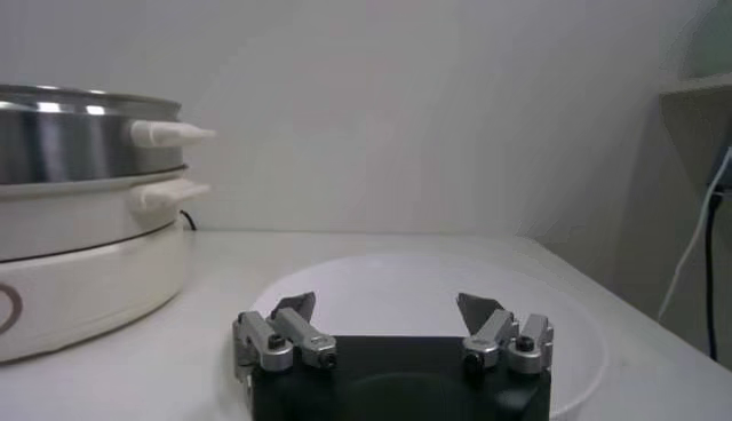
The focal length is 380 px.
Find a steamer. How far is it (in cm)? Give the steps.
Position in the image: (87, 216)
Endpoints: (107, 93), (107, 332)
Size in the image = 332 - 93 = 239 px
Actual size ≈ 21.9 cm
Distance = focal length * actual size / size in the image = 380 * 21.9 / 239 = 34.8 cm
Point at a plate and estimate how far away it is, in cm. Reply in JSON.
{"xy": [400, 280], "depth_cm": 48.4}
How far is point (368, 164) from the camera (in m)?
0.716
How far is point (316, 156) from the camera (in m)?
0.712
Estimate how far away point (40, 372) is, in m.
0.306
